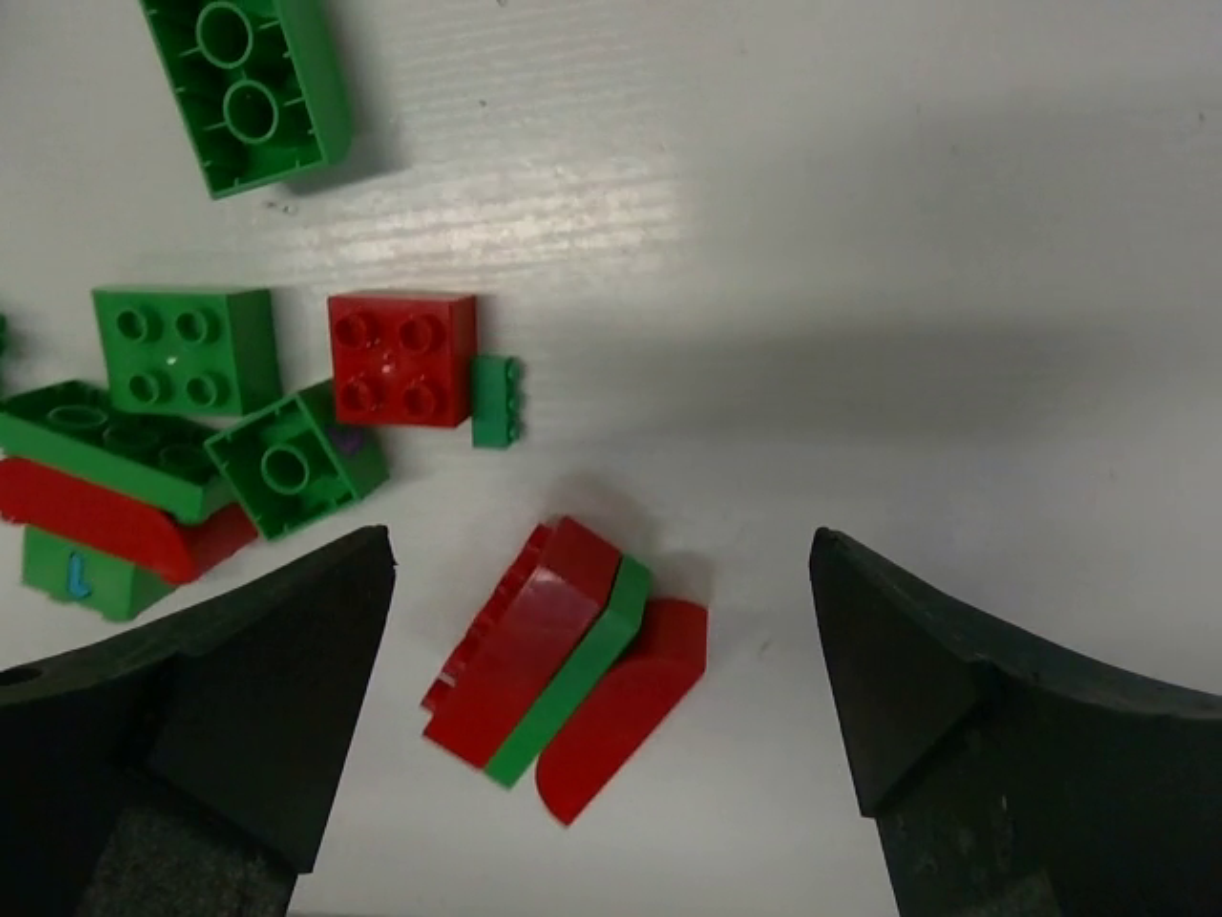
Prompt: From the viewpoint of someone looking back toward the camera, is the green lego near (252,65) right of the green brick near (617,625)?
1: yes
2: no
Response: 1

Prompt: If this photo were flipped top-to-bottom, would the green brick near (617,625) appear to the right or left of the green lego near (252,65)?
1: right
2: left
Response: 1

